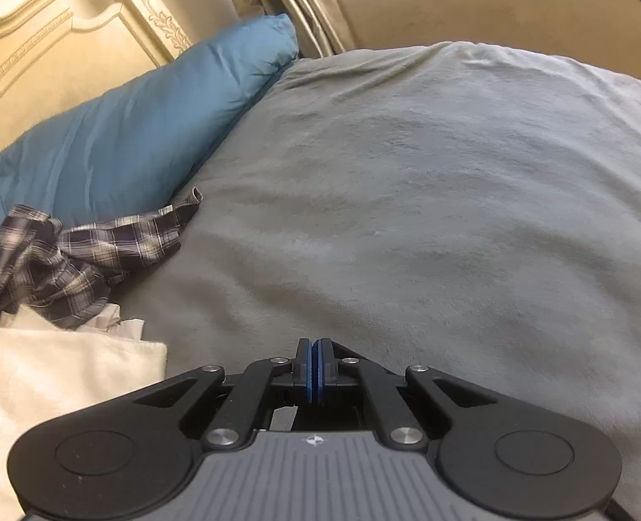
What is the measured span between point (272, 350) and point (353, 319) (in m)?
0.068

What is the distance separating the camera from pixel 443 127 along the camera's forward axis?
308 mm

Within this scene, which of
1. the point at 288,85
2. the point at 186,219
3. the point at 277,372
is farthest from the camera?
the point at 288,85

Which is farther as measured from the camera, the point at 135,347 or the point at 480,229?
the point at 135,347

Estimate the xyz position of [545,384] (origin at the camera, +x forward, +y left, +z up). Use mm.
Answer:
(146, -138, -75)

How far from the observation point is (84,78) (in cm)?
60.6

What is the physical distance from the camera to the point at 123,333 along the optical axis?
0.295 metres

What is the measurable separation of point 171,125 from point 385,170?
1.096ft

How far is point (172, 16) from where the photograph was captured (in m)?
0.740

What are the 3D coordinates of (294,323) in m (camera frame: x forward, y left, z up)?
(0.244, 0.020, -0.049)

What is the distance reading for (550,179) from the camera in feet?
0.720

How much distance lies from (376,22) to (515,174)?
44.63 inches

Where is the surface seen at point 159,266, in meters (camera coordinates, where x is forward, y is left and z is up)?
(0.358, 0.200, -0.006)

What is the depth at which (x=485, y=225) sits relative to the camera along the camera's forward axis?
0.734 feet

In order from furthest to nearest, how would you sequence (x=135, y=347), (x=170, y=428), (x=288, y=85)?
(x=288, y=85), (x=135, y=347), (x=170, y=428)

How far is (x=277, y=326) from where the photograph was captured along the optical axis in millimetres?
249

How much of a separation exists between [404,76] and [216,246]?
1.170 ft

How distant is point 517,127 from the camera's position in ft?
0.875

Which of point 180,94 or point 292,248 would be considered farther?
point 180,94

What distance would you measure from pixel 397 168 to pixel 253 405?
0.274 meters

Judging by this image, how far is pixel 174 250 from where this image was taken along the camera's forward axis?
358 mm

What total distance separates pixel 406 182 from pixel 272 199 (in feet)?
0.481

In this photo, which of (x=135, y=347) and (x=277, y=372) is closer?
(x=277, y=372)
